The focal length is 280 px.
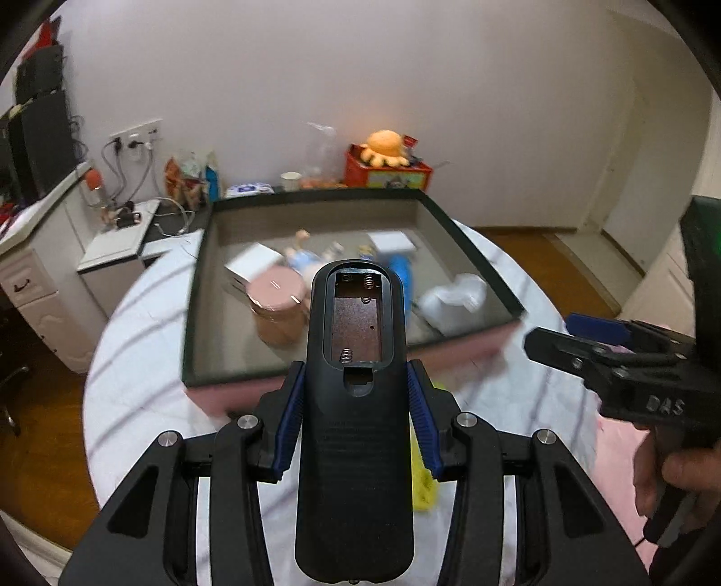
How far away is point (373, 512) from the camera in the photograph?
0.071 metres

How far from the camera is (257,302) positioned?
0.646ft

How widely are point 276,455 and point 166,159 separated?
1226mm

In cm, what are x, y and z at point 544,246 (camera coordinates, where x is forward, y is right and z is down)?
(190.9, 159.8, -42.2)

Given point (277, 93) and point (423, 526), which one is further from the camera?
point (277, 93)

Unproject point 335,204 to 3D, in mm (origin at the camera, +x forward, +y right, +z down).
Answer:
(344, -24, -119)

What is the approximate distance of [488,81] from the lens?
98.3 centimetres

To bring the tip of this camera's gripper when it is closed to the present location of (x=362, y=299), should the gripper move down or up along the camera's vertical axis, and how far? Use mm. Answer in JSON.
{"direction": "up", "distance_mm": 34}

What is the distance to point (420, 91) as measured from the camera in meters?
0.973

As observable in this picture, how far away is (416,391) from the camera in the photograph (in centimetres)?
9.2

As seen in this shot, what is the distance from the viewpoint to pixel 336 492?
0.075m

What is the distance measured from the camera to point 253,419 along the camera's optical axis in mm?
73

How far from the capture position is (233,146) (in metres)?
0.922

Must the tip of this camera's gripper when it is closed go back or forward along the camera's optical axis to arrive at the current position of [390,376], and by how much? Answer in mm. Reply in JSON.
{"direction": "back", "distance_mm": 27}

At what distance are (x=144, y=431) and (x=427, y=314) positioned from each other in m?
0.268

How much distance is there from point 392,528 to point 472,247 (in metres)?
0.275

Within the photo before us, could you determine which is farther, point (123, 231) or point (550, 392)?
point (123, 231)

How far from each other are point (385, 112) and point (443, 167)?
46.9 cm

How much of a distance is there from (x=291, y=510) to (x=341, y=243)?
290 mm

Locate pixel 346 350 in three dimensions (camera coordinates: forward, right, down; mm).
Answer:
(112, -3, 22)

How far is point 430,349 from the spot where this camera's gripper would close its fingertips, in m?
0.085

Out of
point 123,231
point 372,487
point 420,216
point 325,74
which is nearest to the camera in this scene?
point 372,487

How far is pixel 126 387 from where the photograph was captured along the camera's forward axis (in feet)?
0.579

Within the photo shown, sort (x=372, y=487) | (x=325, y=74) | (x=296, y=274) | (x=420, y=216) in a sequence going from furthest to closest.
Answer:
(x=325, y=74) → (x=420, y=216) → (x=296, y=274) → (x=372, y=487)

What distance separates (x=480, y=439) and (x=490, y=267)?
230 millimetres

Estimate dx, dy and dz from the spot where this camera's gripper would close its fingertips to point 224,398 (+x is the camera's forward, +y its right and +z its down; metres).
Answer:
(0.037, -0.089, 0.035)
